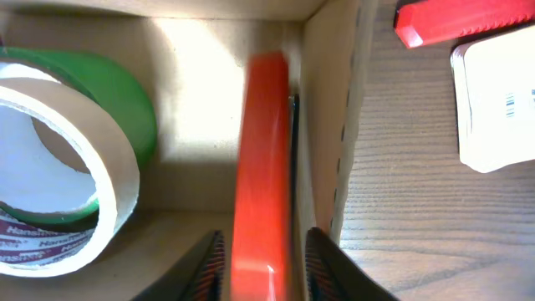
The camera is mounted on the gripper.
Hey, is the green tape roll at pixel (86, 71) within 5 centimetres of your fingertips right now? No.
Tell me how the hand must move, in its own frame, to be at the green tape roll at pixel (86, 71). Left 8.5 centimetres, up 5.2 centimetres and forward 5.9 centimetres.
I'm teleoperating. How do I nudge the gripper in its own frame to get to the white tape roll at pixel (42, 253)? Left 10.6 centimetres, down 2.8 centimetres and forward 2.3 centimetres.
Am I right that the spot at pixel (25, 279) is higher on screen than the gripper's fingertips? No.
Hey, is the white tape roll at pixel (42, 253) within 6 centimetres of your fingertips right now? No.
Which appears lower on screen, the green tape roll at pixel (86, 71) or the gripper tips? The gripper tips.
